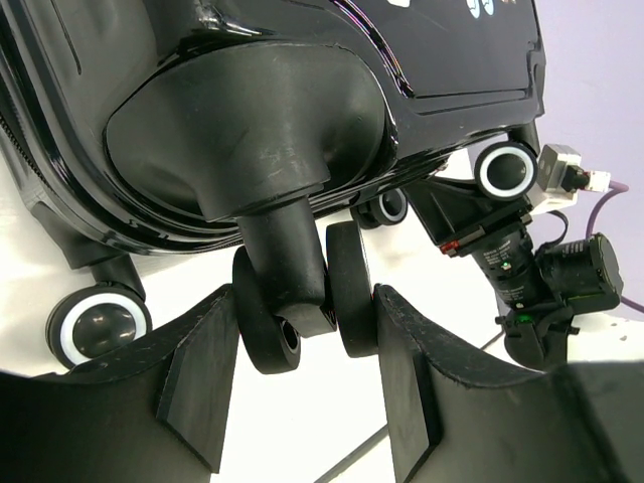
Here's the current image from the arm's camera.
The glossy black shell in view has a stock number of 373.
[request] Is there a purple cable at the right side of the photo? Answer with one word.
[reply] Yes
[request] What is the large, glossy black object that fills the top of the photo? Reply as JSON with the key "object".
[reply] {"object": "suitcase"}
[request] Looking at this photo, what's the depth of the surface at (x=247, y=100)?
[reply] 3.8 inches
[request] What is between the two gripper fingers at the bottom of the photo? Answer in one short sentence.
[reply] A black twin caster wheel is between the two gripper fingers.
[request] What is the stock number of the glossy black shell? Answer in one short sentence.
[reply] Its stock number is 373.
